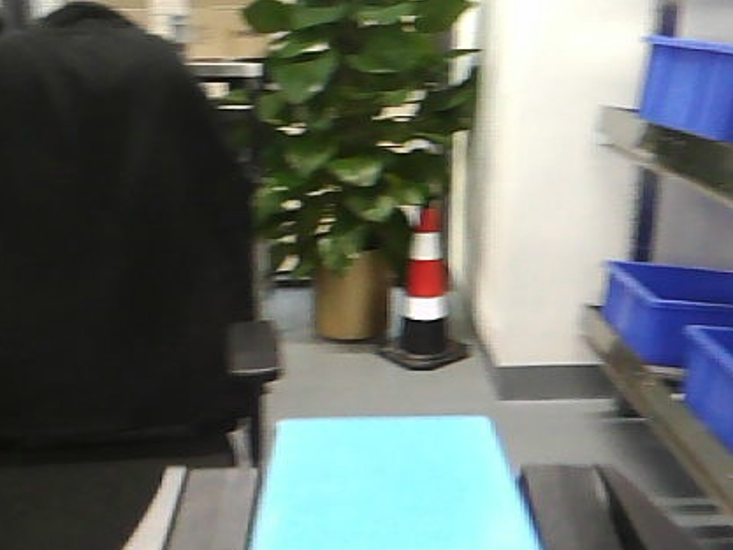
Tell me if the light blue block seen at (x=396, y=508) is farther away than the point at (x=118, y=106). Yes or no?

No.

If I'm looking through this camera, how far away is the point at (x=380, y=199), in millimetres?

2551 mm.

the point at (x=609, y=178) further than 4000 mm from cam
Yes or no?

No.

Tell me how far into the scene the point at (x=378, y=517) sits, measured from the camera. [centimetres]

9.2 cm.

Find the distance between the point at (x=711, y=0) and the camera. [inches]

83.4 in.

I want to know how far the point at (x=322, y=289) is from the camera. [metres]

2.842 m.

